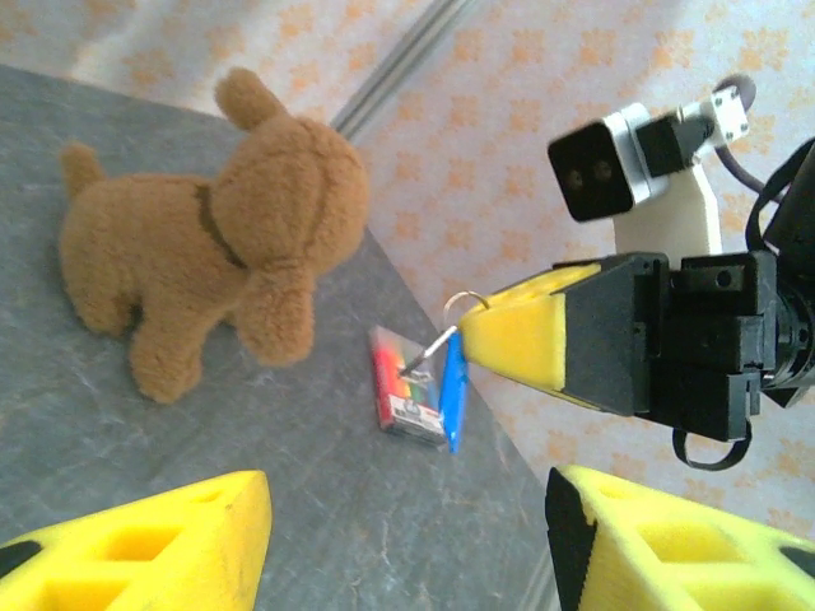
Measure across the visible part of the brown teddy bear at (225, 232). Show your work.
Actual size ≈ 23.1 cm
Edge pixels: (73, 303), (365, 169)
Apparent size = √((365 − 73)² + (303 − 169)²) = 321 px
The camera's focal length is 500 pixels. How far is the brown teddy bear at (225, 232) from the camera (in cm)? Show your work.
Distance from the camera = focal length × actual size / apparent size = 500 × 23.1 / 321 = 36.0 cm
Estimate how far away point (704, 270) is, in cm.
18.9
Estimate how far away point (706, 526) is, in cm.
6.8
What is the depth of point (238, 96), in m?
0.362
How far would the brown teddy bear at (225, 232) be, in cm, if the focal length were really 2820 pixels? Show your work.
Distance from the camera = focal length × actual size / apparent size = 2820 × 23.1 / 321 = 202.9 cm
